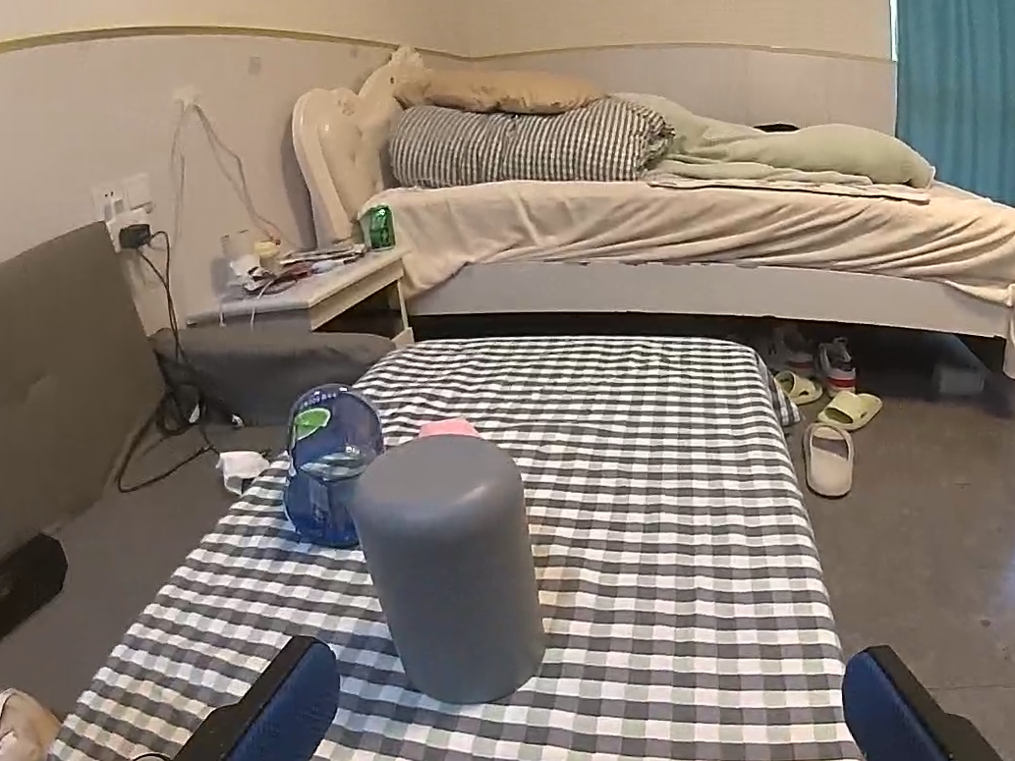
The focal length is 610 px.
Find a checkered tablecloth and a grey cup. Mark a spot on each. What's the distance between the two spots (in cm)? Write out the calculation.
Checkered tablecloth: at (645, 752), depth ≈ 22.8 cm
Grey cup: at (453, 570), depth ≈ 21.7 cm
Offset across the image ≈ 10.6 cm
Depth offset = 22.8 − 21.7 = 1.1 cm
Total distance = √(offset across the image² + depth offset²) = √(10.6² + 1.1²) = 10.7 cm
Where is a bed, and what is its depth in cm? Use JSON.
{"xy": [693, 231], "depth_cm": 145.0}
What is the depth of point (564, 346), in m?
0.631
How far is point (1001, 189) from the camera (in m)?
2.384
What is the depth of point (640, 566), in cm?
33.0
